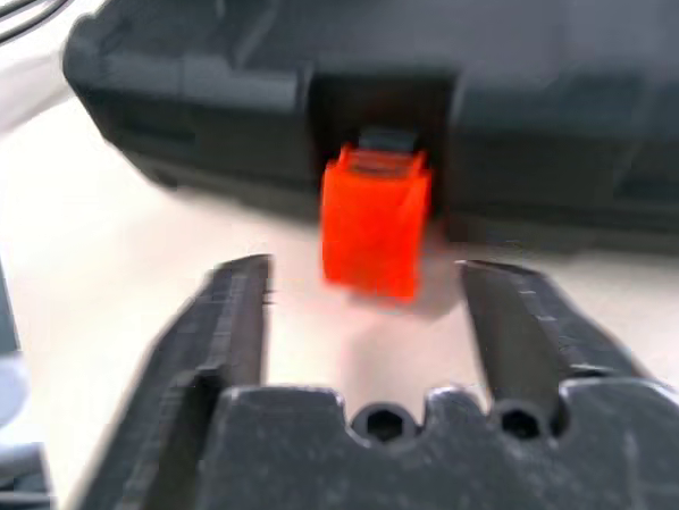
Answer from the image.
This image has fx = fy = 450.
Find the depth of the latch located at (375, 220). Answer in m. 0.112 meters from the camera.
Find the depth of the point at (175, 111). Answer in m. 0.129 meters from the camera.
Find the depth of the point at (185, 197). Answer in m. 0.181 meters from the camera.
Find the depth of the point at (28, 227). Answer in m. 0.185 meters from the camera.
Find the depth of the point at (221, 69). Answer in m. 0.119 meters from the camera.
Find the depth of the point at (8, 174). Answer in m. 0.206 meters from the camera.
